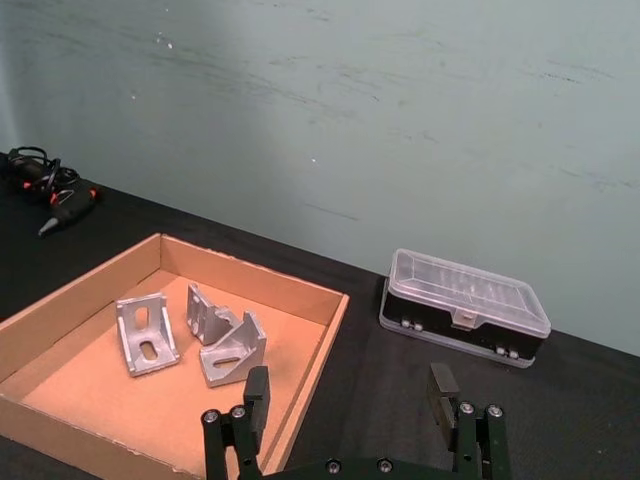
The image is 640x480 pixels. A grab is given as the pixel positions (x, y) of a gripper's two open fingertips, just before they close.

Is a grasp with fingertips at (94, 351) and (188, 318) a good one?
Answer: No

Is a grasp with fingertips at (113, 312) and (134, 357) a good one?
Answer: Yes

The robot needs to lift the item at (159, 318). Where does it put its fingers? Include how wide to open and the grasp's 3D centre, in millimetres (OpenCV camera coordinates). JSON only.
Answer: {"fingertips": [[103, 340], [175, 318]], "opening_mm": 55, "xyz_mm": [-138, 69, 304]}

